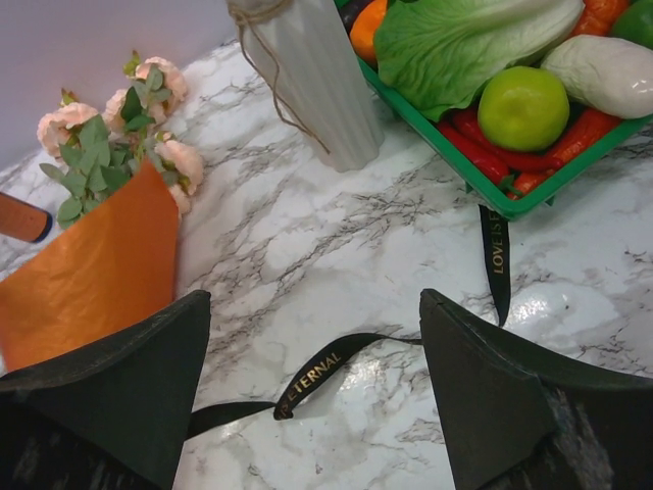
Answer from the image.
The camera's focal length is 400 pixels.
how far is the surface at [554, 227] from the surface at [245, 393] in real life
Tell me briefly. About 13.6 in, straight-line.
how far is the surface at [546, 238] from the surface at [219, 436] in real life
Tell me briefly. About 14.9 in, straight-line.
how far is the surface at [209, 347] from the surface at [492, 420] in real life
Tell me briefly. About 16.3 in, straight-line.
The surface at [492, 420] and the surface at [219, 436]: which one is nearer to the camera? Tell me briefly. Should be the surface at [492, 420].
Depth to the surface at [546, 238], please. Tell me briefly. Roughly 14.5 in.
